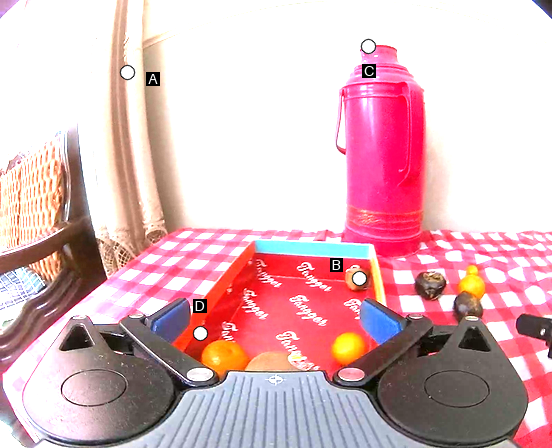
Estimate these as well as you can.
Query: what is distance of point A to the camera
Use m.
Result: 0.457 m.
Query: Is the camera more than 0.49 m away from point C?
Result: No.
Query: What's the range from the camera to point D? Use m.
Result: 0.225 m.
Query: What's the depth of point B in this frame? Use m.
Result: 0.316 m.
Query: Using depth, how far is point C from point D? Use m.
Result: 0.477 m.
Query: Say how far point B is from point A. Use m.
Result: 0.673 m.
